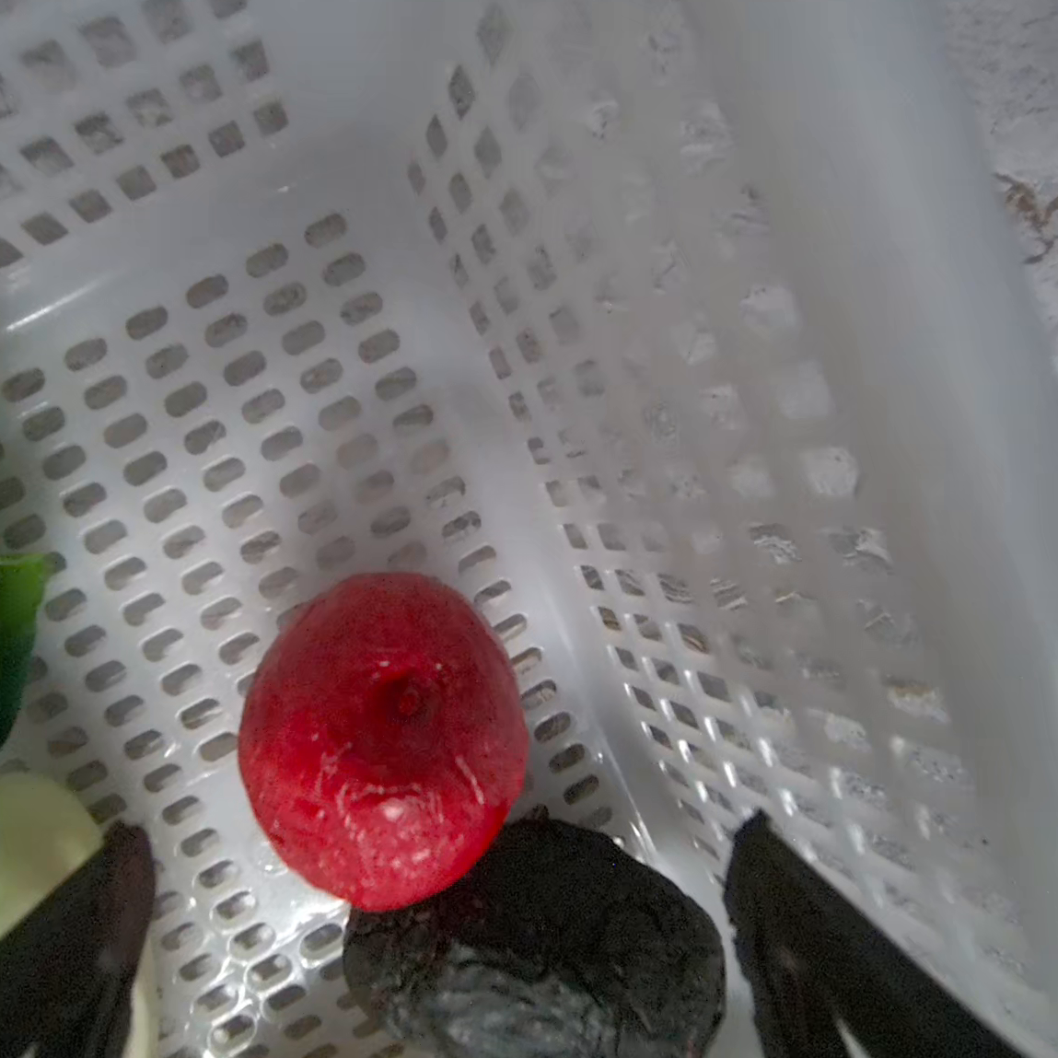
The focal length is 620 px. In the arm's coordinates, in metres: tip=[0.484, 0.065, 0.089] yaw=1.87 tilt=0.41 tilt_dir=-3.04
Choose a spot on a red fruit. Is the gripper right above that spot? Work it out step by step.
Red fruit: at (385, 738)
Spot straight below the gripper: (430, 816)
Error right in the picture: about -0.008 m
Error up in the picture: about 0.013 m
Picture right, in the arm's axes = (cos(yaw), sin(yaw)) = (cos(1.87), sin(1.87)) = (-0.295, 0.956)
Picture up, in the arm's axes = (-sin(yaw), cos(yaw)) = (-0.956, -0.295)
Move = error right * picture right + error up * picture up = -0.008 * (-0.295, 0.956) + 0.013 * (-0.956, -0.295) = (-0.010, -0.011) m
Goal = tip + move = (0.484, 0.065) + (-0.010, -0.011) = (0.474, 0.054) m
Distance to move = sqrt((-0.010)^2 + (-0.011)^2) = 0.015 m
Lined up (within 0.02 m)? 0.015 < 0.02, so yes
